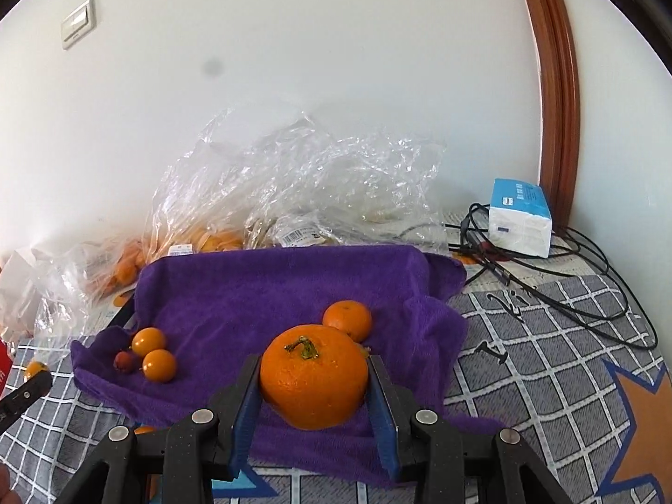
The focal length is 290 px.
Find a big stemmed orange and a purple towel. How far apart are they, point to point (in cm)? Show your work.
Big stemmed orange: pixel (314, 382), depth ≈ 9.0 cm
Purple towel: pixel (262, 293), depth ≈ 31.4 cm
Gap in the image plane ≈ 6.2 cm
Depth gap = 31.4 − 9.0 = 22.4 cm
Distance = √(gap in the image plane² + depth gap²) = √(6.2² + 22.4²) = 23.2 cm
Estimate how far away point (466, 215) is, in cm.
40.7
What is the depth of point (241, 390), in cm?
8.7
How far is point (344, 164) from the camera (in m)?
0.334
